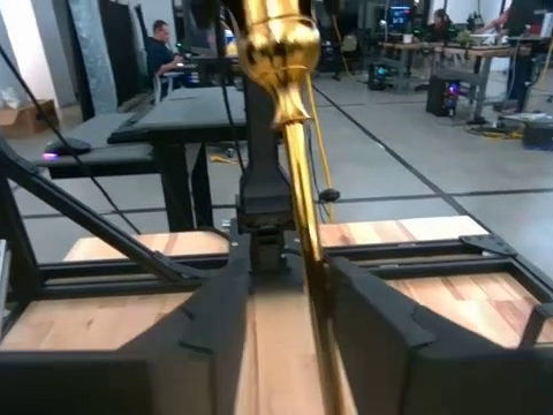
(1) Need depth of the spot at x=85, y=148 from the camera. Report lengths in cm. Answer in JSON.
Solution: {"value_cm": 98.7}
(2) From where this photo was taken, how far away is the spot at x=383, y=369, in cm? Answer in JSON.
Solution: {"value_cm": 7.2}
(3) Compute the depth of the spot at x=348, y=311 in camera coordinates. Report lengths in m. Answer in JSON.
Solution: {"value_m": 0.088}
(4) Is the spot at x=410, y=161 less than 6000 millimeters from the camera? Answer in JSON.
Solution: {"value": true}
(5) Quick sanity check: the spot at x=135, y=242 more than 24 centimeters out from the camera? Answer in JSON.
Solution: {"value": true}
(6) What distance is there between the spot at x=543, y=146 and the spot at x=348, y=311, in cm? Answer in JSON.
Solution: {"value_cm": 444.9}
